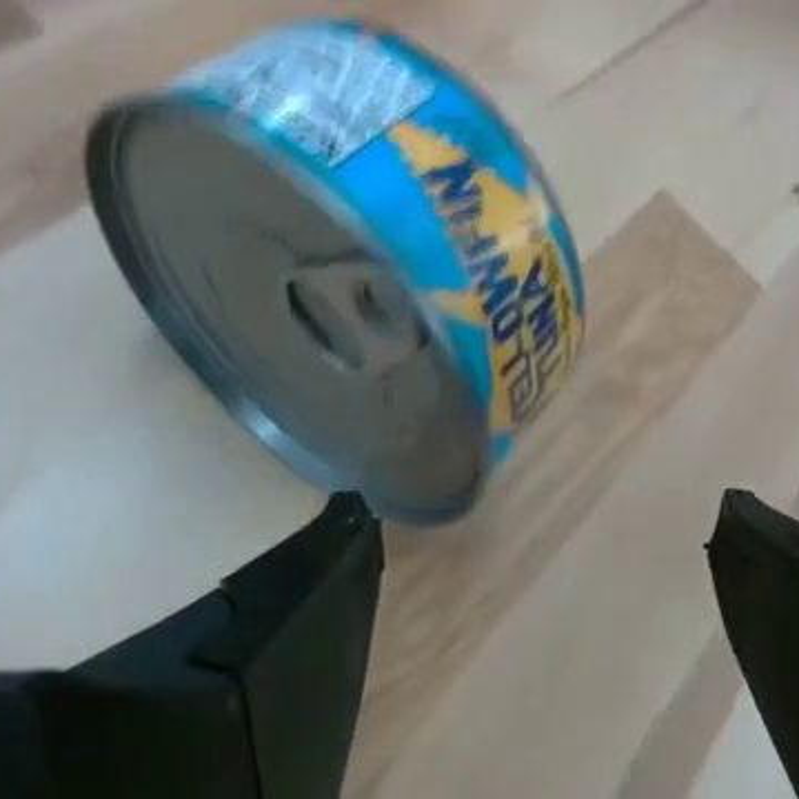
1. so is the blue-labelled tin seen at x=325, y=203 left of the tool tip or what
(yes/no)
yes
